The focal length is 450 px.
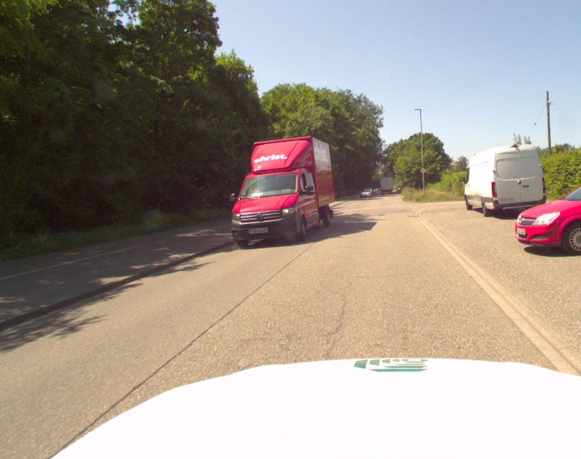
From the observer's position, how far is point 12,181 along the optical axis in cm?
1402

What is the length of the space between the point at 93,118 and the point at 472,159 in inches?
598

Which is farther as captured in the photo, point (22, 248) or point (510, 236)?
point (22, 248)

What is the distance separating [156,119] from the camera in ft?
81.7

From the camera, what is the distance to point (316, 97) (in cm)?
7624

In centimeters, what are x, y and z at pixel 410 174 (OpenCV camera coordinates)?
(1598, -704, 5772)

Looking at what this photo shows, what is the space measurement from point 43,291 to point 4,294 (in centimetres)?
56

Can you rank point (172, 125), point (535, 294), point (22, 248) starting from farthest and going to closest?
point (172, 125) → point (22, 248) → point (535, 294)

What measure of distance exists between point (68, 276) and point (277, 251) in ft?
14.2

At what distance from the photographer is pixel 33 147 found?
15.8m

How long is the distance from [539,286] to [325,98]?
72.7m

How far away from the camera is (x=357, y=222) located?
61.1 ft

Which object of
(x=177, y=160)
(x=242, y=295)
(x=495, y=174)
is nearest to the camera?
(x=242, y=295)

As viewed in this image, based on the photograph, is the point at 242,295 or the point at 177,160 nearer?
the point at 242,295

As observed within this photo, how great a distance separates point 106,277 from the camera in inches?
386

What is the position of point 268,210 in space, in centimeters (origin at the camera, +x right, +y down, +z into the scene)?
(-53, -55, 1348)

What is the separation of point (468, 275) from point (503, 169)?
9.61 metres

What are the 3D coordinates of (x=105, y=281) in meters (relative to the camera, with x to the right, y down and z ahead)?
(-3.29, 0.91, 9.49)

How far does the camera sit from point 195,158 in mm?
24287

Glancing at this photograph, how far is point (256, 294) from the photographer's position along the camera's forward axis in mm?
6966

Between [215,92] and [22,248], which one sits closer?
[22,248]

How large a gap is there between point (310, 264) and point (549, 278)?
4.41 metres

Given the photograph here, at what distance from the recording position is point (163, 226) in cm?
2076
